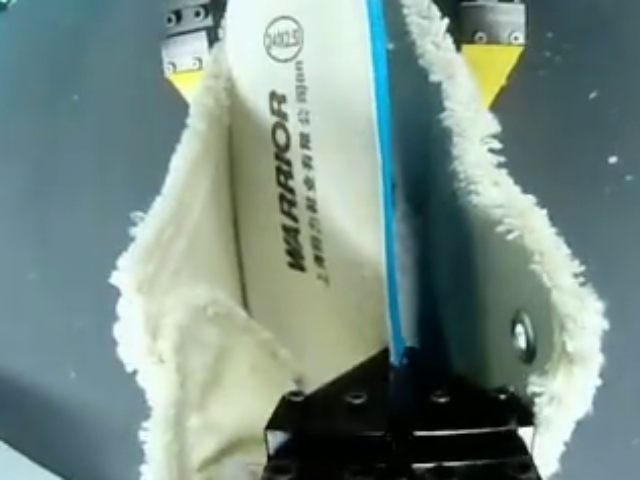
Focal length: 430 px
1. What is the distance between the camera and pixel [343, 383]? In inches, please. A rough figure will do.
Approximately 4 inches.
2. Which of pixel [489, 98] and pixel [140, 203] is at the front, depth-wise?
Pixel [489, 98].
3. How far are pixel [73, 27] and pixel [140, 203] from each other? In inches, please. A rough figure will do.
Approximately 5 inches.
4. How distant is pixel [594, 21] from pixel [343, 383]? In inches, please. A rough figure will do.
Approximately 6 inches.
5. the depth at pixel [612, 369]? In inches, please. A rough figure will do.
Approximately 5 inches.
